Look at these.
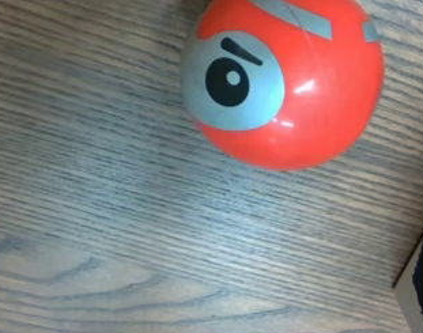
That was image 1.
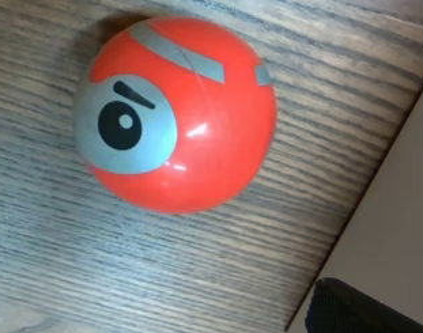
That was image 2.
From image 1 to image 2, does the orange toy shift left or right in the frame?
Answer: Left.
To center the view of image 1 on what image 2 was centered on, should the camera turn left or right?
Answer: Right.
